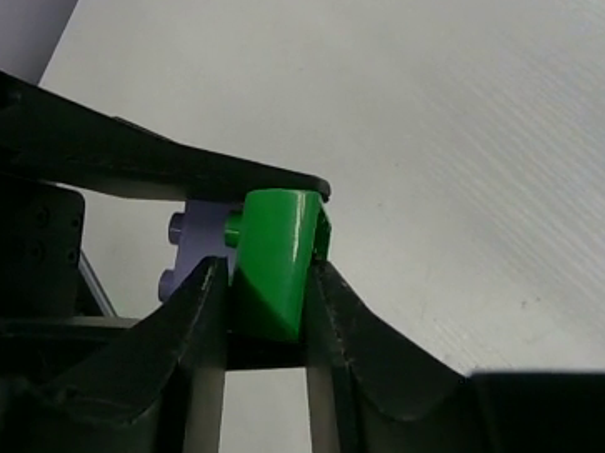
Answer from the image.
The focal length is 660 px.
Please report the distance between the lens and the surface at (99, 307). Answer in cm. Just the number. Answer: 56.7
distance from the surface at (99, 307) to the surface at (104, 363)? Answer in cm. Just the number. Answer: 50.7
How far is the surface at (5, 85) to the surface at (317, 84)? Answer in cm. Just the number. Answer: 31.1
What distance separates the surface at (477, 207) from the camera? Answer in cm. Just the number. Answer: 35.9
What depth would a depth sensor at the camera report for the surface at (317, 84)? Answer in cm. Just the number. Answer: 43.0
Estimate how far from the lens the surface at (394, 14) is. Answer in cm. Just the number. Answer: 39.5
Estimate the distance from the camera to the surface at (5, 85). Answer in cm. Just the number. Answer: 13.5
